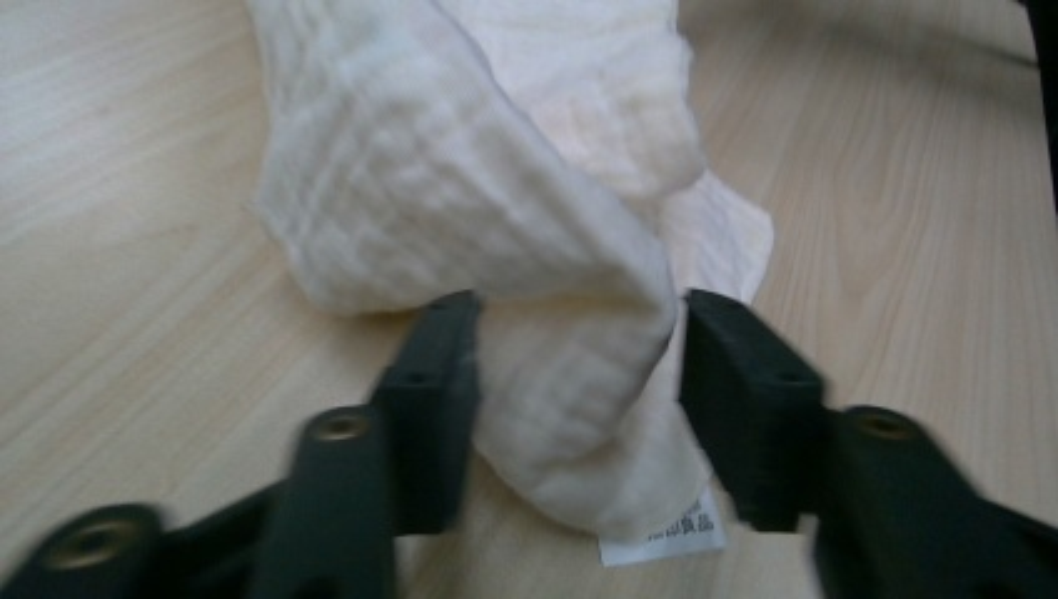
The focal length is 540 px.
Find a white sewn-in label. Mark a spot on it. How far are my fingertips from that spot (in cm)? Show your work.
Where the fingertips would meet: at (575, 335), depth ≈ 11.4 cm
White sewn-in label: at (662, 537), depth ≈ 11.5 cm
Ahead = object depth - fingertip depth = 11.5 - 11.4 = 0.1 cm
Right of the fingertips ≈ 1.9 cm
Down from the fingertips ≈ 4.3 cm
Straight-line distance = √(ahead² + right² + down²) = √(0.1² + 1.9² + 4.3²) = 4.7 cm
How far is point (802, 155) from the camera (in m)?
0.210
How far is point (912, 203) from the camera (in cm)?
20.6
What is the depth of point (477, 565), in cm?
11.0
